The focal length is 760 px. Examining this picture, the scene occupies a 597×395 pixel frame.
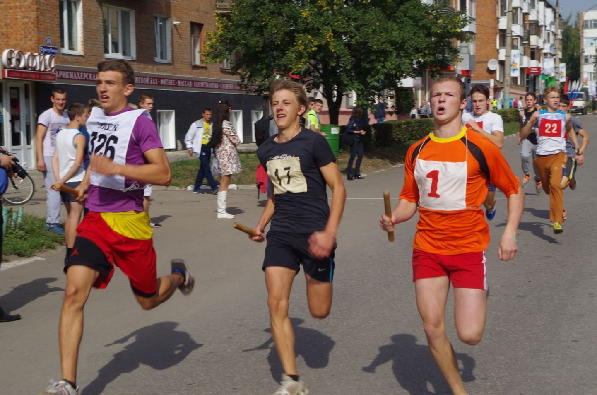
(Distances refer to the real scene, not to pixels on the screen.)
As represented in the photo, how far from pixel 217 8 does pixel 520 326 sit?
27063 mm

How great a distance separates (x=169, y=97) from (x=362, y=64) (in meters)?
9.36

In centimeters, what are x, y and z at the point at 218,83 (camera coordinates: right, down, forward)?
(-329, -470, 3126)

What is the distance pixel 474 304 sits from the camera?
13.4 ft

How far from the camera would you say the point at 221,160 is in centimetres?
1214

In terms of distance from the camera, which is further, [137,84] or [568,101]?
[137,84]

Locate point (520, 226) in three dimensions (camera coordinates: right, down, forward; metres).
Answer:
(3.22, 0.42, 11.05)

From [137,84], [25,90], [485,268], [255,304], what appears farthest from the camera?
[137,84]

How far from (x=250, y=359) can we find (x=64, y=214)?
26.6 feet

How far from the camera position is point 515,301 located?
6706 millimetres

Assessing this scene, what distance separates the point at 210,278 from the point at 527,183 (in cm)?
1098

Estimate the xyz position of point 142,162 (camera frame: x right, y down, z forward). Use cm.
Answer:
(-97, -22, 472)

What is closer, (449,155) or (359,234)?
(449,155)

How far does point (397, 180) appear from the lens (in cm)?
1846

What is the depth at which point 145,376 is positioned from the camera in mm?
4943

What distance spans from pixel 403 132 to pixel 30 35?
13594 millimetres

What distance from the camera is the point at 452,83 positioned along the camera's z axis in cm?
428

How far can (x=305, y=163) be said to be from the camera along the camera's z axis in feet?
15.6

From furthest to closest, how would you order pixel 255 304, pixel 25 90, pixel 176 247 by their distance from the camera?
pixel 25 90 > pixel 176 247 > pixel 255 304

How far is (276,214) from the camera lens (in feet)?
16.0

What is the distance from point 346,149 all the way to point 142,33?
8.60m

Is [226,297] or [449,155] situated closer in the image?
[449,155]

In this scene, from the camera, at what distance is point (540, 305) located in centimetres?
656
